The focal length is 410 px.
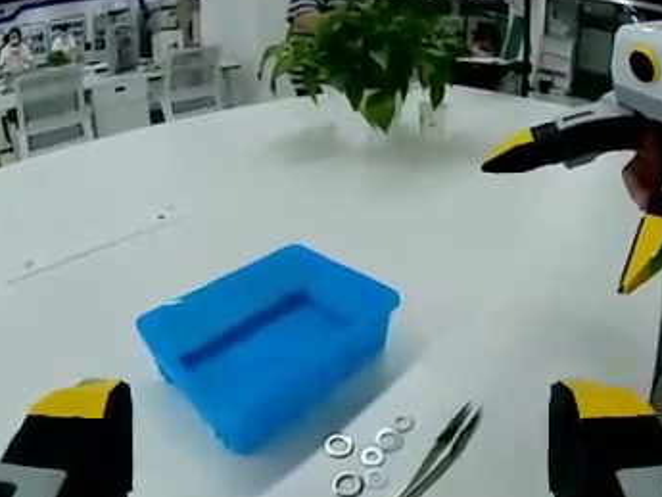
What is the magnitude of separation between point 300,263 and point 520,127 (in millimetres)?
957

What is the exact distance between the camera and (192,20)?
16.435ft

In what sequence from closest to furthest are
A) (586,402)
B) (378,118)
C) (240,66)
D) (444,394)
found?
(586,402)
(444,394)
(378,118)
(240,66)

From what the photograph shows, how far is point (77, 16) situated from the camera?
14.373 ft

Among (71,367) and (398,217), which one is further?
(398,217)

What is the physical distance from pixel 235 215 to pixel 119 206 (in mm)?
195

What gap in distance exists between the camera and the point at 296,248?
36.8cm

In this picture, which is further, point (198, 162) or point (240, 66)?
point (240, 66)

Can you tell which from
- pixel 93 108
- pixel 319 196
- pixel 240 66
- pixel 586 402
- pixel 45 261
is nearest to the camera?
pixel 586 402

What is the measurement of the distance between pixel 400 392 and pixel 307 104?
3.722 feet

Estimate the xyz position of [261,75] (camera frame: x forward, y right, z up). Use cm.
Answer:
(73.8, -13.8, 33.7)

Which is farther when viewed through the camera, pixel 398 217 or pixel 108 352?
pixel 398 217

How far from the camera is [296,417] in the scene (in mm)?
263

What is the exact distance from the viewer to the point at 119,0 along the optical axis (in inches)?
184.65

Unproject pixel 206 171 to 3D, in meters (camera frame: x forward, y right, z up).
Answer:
(0.691, -0.223, 0.134)

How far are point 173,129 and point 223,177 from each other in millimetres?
431

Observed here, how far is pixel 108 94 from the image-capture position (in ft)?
6.94

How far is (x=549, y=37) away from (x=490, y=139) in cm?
550.6

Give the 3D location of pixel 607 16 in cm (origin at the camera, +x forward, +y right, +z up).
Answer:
(407.1, 397.7, 319.2)

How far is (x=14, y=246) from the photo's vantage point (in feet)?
1.45

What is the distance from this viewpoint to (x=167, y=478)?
214 mm

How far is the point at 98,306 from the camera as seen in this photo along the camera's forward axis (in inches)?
14.10

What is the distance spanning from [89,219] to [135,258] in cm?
15.7
